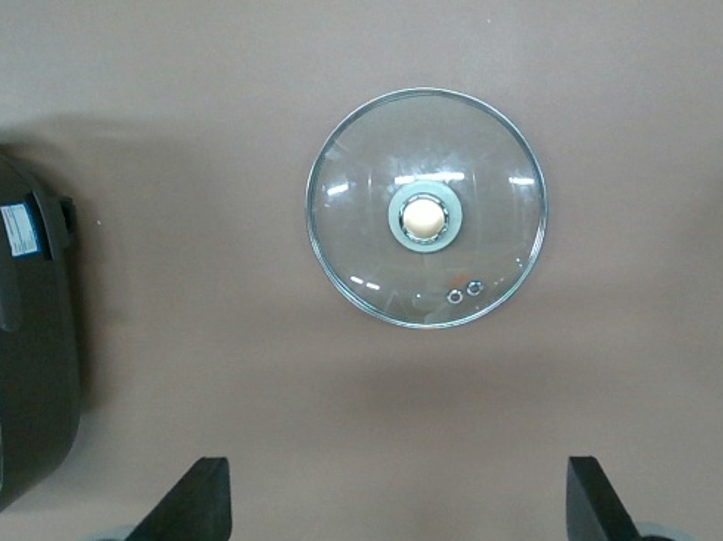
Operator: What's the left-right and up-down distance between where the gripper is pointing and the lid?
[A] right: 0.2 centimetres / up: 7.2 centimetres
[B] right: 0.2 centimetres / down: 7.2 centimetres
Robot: A
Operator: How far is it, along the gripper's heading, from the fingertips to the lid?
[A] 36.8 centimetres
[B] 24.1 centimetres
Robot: A
